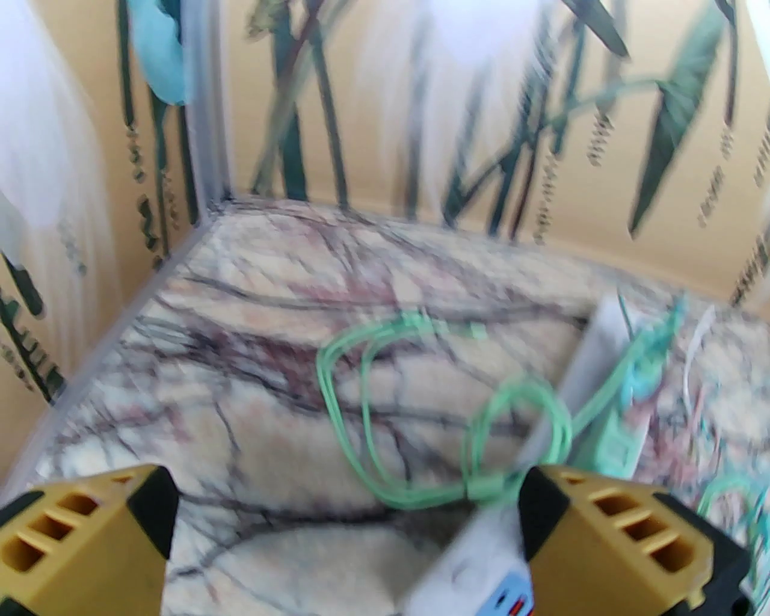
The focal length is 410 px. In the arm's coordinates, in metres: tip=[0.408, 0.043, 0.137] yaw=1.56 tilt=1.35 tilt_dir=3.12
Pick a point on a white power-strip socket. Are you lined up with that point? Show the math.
White power-strip socket: pixel (479, 576)
Spot straight below the gripper: (329, 571)
Gap right in the picture ≈ 0.069 m
Gap up in the picture ≈ -0.016 m
Picture right, in the arm's axes = (cos(yaw), sin(yaw)) = (cos(1.56), sin(1.56)) = (0.011, 1.000)
Picture up, in the arm's axes = (-sin(yaw), cos(yaw)) = (-1.000, 0.011)
Move = gap right × picture right + gap up × picture up = 0.069 × (0.011, 1.000) + (-0.016) × (-1.000, 0.011) = (0.017, 0.069) m
Goal = tip + move = (0.408, 0.043) + (0.017, 0.069) = (0.425, 0.112) m
Length of the move = √(0.017² + 0.069²) = 0.071 m
Lined up (within 0.02 m)? 0.071 ≥ 0.02, so no
